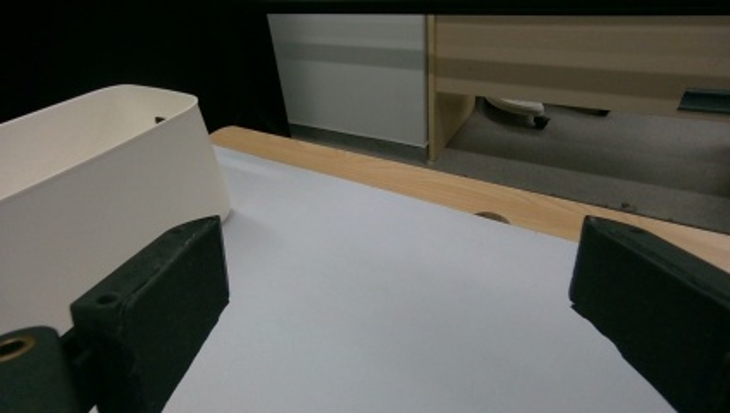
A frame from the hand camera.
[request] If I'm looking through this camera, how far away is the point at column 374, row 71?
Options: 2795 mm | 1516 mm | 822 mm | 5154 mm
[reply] 1516 mm
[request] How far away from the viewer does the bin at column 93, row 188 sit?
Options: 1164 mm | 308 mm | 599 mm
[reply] 308 mm
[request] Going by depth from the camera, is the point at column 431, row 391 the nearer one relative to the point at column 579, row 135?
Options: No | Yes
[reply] Yes
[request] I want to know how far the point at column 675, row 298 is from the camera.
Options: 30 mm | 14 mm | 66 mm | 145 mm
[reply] 66 mm
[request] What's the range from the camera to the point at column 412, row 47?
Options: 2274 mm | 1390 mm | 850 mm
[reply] 1390 mm
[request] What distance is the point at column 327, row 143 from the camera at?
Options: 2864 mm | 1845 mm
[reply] 1845 mm
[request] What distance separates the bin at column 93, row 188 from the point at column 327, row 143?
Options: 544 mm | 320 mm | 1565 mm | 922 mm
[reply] 1565 mm
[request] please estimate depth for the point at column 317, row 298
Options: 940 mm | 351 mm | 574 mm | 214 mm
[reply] 351 mm
